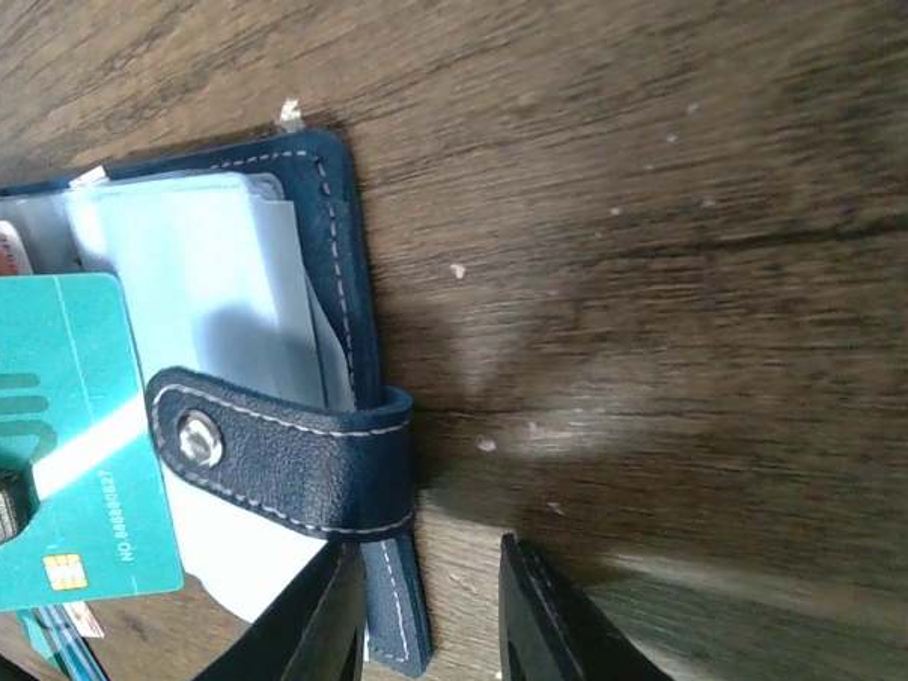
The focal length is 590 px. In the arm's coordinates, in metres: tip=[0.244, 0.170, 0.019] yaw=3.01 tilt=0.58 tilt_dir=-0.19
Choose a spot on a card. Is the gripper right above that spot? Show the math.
Card: pixel (42, 384)
Spot straight below the gripper: (460, 543)
Offset right in the picture ~ -0.089 m
Offset up in the picture ~ 0.016 m
Picture right, in the arm's axes = (cos(yaw), sin(yaw)) = (cos(3.01), sin(3.01)) = (-0.991, 0.131)
Picture up, in the arm's axes = (-sin(yaw), cos(yaw)) = (-0.131, -0.991)
Move = offset right * picture right + offset up * picture up = -0.089 * (-0.991, 0.131) + 0.016 * (-0.131, -0.991) = (0.086, -0.028) m
Target = tip + move = (0.244, 0.170) + (0.086, -0.028) = (0.330, 0.142) m
Length of the move = sqrt(0.086**2 + (-0.028)**2) = 0.090 m
Lined up (within 0.02 m)? 0.090 >= 0.02, so no
